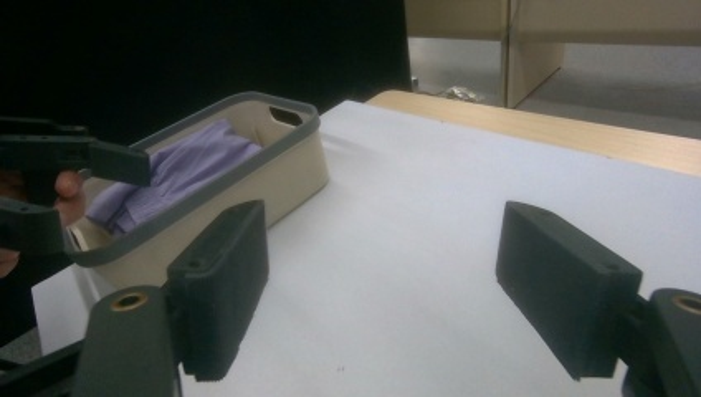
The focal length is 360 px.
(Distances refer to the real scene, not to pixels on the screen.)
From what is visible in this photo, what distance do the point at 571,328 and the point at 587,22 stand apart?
5.412 ft

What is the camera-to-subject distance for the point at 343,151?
49.1 centimetres

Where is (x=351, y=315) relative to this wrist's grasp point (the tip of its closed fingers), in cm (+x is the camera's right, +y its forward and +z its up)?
(-0.8, 17.4, -8.6)

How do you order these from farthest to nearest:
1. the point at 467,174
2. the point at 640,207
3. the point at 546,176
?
1. the point at 467,174
2. the point at 546,176
3. the point at 640,207

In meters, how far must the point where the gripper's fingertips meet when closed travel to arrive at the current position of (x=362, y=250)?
0.23

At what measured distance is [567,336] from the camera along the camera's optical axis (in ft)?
0.24

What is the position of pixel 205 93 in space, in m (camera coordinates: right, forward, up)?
(-0.430, 1.069, 0.313)

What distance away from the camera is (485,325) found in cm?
25.4

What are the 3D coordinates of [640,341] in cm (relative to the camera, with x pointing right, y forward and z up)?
(4.9, 6.1, -2.4)

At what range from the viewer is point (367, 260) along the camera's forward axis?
327 millimetres

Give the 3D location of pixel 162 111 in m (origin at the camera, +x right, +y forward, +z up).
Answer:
(-0.535, 1.023, 0.248)

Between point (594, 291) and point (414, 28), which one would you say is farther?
point (414, 28)

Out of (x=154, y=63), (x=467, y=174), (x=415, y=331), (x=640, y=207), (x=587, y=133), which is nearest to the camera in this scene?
(x=415, y=331)

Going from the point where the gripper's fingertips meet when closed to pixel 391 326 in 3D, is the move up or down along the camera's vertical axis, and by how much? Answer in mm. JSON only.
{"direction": "down", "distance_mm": 90}

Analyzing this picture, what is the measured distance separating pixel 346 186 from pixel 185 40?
805mm

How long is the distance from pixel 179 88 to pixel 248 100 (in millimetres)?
632

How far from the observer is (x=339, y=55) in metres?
1.27

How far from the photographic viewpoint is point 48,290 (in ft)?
1.30

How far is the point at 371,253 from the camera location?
33.2 cm

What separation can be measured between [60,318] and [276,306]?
0.764 feet

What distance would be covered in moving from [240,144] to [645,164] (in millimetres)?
472

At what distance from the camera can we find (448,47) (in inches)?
103.70

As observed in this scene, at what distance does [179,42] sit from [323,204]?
0.81 meters

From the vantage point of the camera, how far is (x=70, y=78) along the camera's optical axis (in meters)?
0.85

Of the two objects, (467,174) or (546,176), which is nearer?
(546,176)

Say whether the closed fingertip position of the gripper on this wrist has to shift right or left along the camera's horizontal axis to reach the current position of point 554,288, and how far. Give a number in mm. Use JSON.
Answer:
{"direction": "right", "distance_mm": 34}
